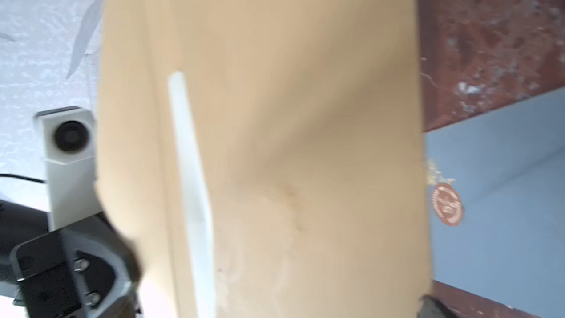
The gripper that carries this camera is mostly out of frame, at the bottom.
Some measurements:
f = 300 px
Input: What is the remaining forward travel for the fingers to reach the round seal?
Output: around 11.7 cm
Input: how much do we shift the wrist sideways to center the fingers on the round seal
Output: right by 12.9 cm
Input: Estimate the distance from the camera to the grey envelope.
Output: around 15.7 cm
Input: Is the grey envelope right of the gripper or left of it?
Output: right
